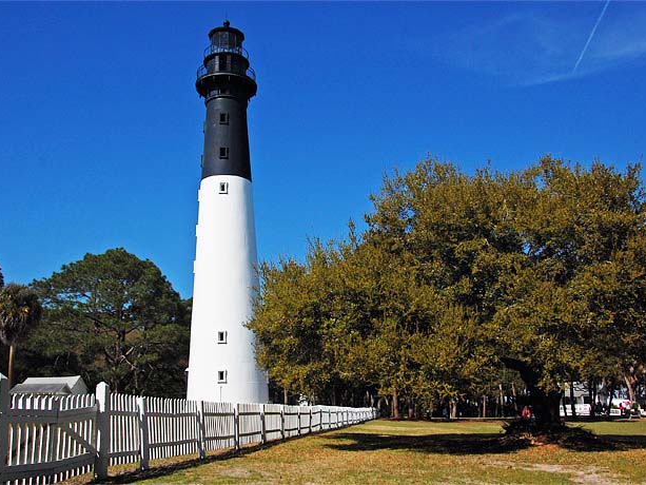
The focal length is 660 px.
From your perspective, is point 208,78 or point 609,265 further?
point 208,78

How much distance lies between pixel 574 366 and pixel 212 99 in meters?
20.3

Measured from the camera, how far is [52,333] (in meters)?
44.1

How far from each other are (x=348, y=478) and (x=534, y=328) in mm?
6885

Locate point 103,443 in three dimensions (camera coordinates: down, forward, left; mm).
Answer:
(3634, 11876, 3968)

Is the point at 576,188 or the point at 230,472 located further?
the point at 576,188

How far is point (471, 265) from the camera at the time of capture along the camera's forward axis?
60.1 feet

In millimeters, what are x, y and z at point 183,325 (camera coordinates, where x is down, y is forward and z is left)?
(6301, 50004, 10596)

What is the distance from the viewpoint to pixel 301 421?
26.4 m

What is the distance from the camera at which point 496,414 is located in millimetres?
62093

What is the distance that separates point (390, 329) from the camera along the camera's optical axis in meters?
16.9

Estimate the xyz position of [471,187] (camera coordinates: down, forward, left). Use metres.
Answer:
(-1.64, 19.49, -4.40)

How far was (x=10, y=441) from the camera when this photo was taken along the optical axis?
9319mm

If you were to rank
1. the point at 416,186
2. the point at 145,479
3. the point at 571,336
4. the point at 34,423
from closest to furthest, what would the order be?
the point at 34,423 → the point at 145,479 → the point at 571,336 → the point at 416,186

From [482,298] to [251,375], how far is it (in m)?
12.9

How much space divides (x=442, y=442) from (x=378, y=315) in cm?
609

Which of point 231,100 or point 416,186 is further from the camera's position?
point 231,100

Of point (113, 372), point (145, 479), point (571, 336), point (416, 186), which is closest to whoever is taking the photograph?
point (145, 479)

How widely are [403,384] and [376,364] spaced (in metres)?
0.81

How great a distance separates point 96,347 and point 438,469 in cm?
3550

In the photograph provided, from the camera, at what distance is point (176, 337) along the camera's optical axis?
4576 cm

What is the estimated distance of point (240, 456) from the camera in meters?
16.8

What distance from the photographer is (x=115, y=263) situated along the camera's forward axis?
47042 millimetres
